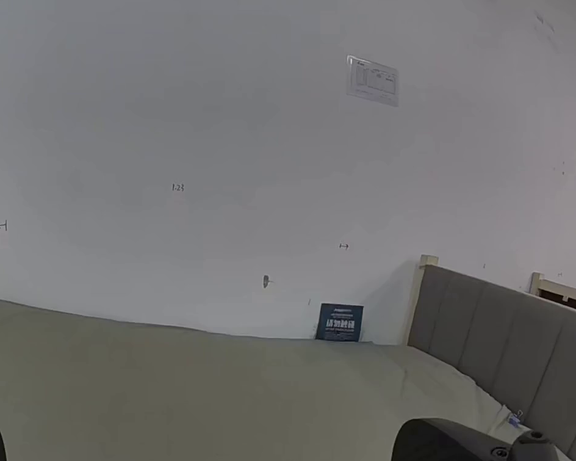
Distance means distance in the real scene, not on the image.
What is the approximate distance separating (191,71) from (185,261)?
668mm

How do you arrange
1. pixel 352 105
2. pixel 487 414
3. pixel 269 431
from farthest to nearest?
pixel 352 105, pixel 487 414, pixel 269 431

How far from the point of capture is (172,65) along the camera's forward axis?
1.079m

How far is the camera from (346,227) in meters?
1.284

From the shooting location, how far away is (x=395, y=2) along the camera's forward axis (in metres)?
1.296

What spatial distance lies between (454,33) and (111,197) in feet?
5.440

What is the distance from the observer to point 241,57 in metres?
1.141

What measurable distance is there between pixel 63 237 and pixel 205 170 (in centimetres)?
55.3

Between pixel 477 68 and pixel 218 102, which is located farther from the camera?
pixel 477 68

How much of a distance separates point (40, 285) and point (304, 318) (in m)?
0.981

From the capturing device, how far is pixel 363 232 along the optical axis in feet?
4.279

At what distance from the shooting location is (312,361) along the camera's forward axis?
1.008 metres

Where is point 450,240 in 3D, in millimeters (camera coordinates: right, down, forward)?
(704, 36, 1421)

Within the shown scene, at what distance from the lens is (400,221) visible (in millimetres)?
1345

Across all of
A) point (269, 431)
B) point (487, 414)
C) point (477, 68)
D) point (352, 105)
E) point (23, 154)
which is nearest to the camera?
point (269, 431)

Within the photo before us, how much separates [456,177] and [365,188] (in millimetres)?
461

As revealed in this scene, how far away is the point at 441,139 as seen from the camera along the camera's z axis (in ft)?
4.532

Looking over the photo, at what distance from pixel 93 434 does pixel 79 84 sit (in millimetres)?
1105

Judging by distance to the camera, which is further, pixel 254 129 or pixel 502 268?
pixel 502 268

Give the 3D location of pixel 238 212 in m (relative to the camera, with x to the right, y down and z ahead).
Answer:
(-0.166, -0.061, 1.175)

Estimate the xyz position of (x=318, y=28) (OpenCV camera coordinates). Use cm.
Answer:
(15.4, -77.1, 121.0)

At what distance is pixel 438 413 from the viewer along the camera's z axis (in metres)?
0.724

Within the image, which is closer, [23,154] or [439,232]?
[23,154]
